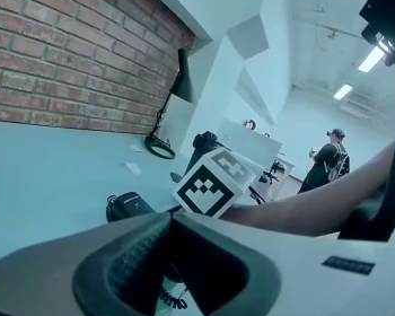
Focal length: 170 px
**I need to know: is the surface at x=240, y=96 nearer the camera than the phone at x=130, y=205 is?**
No

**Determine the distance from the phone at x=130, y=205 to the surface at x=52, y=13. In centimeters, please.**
Around 63.2 cm, point to point.

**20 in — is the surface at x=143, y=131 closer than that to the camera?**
No

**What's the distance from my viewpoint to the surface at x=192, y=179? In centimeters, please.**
About 20.8 cm from the camera.

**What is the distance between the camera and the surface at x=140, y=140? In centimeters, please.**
Maybe 83.3 cm.

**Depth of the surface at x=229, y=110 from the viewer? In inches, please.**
Around 80.4 in.

